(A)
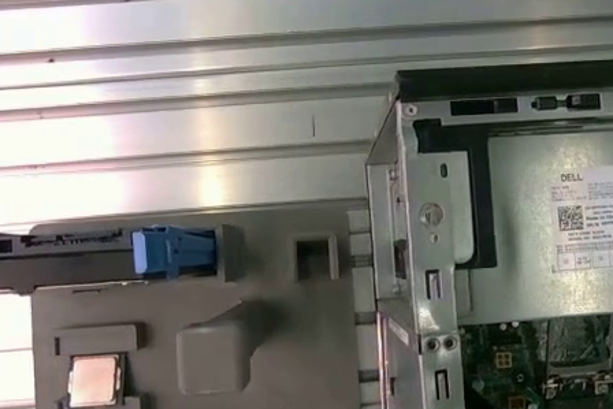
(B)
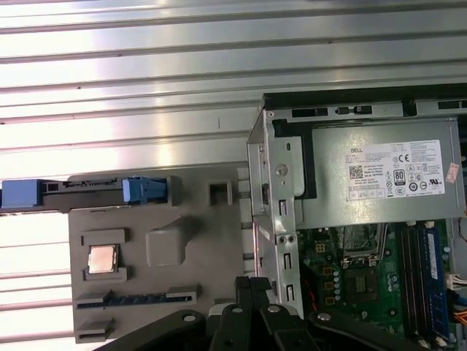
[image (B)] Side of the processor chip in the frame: left.
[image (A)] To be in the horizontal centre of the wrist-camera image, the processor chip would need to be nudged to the right.
